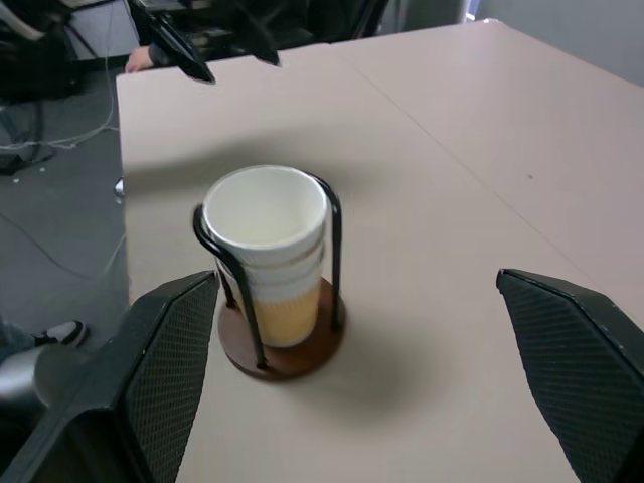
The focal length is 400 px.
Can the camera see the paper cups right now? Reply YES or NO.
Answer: YES
